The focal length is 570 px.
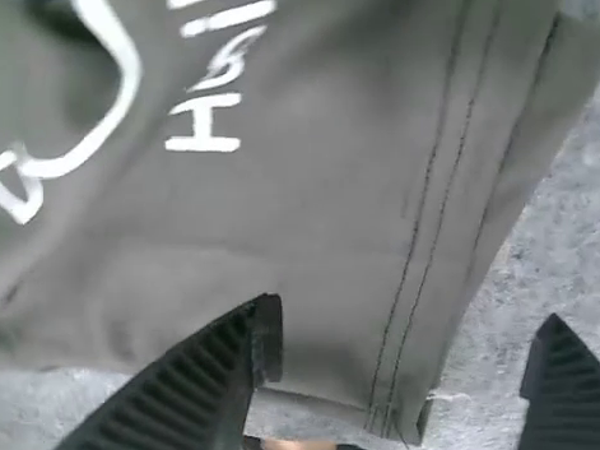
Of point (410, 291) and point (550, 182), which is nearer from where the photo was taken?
point (550, 182)

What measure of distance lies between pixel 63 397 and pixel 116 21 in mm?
168

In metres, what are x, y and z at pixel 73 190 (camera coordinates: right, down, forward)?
(-0.064, -0.010, 0.165)

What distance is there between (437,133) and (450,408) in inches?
5.27

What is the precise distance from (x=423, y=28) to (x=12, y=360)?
7.30 inches

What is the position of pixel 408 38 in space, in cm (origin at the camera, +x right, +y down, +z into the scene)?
(2.6, -4.5, 13.7)

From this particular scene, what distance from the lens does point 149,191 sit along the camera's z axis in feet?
0.54

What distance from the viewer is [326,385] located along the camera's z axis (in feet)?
0.72

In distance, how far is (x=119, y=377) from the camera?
9.14 inches

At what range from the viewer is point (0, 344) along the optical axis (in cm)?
20.5

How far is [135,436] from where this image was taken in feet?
0.29

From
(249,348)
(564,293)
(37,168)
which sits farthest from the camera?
(564,293)

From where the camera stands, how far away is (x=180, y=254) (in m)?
0.18

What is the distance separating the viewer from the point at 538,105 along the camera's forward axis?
14.5 cm

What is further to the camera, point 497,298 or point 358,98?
point 497,298

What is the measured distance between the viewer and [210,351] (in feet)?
0.36

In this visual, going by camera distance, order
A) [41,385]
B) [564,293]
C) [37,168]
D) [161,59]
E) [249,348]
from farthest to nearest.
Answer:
[41,385] → [564,293] → [37,168] → [161,59] → [249,348]

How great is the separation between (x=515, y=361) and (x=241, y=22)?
0.16 meters

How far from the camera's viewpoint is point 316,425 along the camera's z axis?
9.48 inches

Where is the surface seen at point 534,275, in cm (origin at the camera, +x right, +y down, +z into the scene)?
(7.7, 1.7, 18.6)

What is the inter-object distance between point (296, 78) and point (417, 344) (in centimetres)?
11.2

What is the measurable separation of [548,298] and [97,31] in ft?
0.52

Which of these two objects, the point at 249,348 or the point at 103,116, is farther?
the point at 103,116
